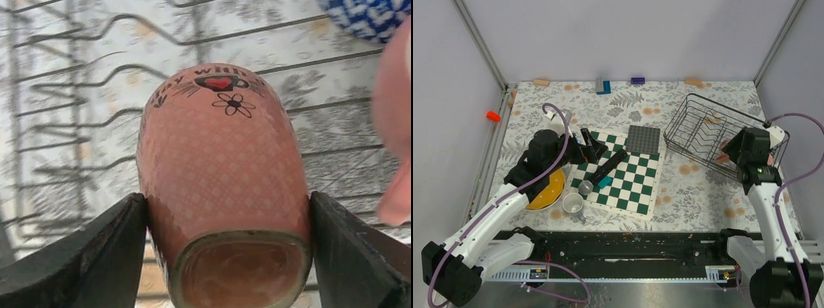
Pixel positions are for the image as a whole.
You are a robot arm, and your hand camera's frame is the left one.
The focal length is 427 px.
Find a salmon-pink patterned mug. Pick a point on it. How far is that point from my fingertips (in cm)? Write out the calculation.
Where the fingertips would meet: at (227, 203), depth ≈ 14.9 cm
Salmon-pink patterned mug: at (222, 155), depth ≈ 13.4 cm
Forward = object depth − fingertip depth = 13.4 − 14.9 = -1.5 cm
Right of the fingertips ≈ -0.2 cm
Down from the fingertips ≈ -1.7 cm
Straight-line distance = √(forward² + right² + down²) = √((-1.5)² + (-0.2)² + (-1.7)²) = 2.3 cm
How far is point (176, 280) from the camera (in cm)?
12.6
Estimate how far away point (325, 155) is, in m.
0.298
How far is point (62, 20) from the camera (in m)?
0.376
